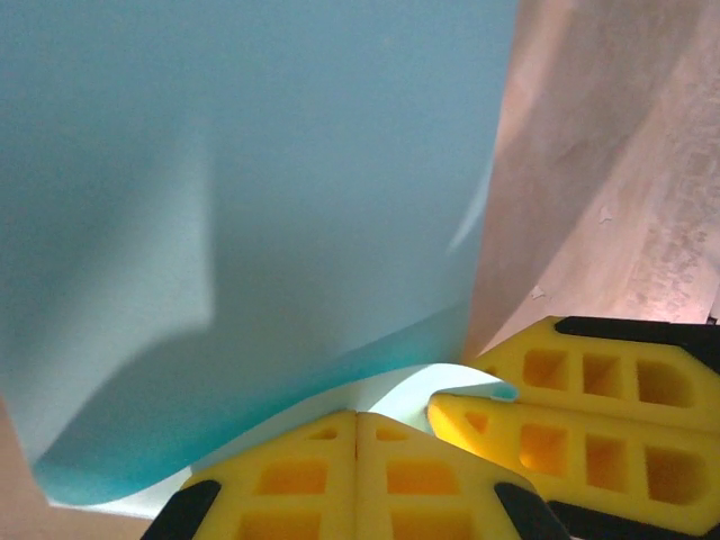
Query: State the lateral offset of the sheet at (x=248, y=225) with respect to the gripper tips. Measure in cm. Tell me briefly.
Result: Estimate: 1.7cm left.
Query: Range to the sheet at (x=248, y=225) in cm? Tell me briefly.
Result: Approximately 6.8cm.
Query: Robot, how far up or down in your own frame do you need to shift to line up with the sheet at (x=248, y=225) in cm? Tell me briefly.
Result: A correction of 4.9cm up.
